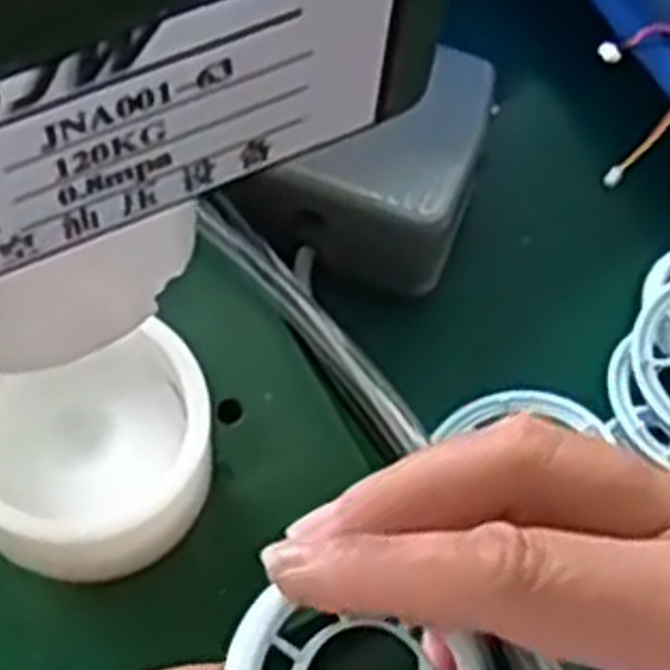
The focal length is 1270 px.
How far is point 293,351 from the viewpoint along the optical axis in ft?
1.090

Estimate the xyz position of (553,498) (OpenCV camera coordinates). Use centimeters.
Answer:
(3.9, 2.9, 22.7)

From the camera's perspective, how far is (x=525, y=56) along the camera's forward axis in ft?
1.516

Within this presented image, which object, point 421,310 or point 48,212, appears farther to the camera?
point 421,310

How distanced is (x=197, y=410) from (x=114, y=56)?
175mm

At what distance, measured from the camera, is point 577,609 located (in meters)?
0.215

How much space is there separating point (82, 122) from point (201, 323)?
20.2 centimetres

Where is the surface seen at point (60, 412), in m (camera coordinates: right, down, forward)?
(-0.065, 0.019, 0.302)

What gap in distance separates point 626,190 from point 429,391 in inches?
3.98

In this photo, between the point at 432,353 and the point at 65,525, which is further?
the point at 432,353

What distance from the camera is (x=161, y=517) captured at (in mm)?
291

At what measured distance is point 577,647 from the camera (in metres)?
0.216

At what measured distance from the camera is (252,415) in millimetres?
324

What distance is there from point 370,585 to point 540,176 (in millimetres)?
234

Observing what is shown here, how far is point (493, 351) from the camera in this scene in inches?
15.23

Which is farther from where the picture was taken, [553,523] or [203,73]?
[553,523]

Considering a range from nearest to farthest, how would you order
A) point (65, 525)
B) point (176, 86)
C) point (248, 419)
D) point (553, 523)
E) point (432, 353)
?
point (176, 86)
point (553, 523)
point (65, 525)
point (248, 419)
point (432, 353)

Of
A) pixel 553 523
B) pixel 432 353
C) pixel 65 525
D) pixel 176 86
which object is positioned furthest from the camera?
pixel 432 353

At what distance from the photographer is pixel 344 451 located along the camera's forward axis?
12.63 inches

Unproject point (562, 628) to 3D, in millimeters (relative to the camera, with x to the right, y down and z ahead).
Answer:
(39, 50, 215)

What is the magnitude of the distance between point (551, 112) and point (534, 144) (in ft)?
0.064

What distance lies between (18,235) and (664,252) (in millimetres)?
303

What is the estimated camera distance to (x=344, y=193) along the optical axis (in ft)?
1.214
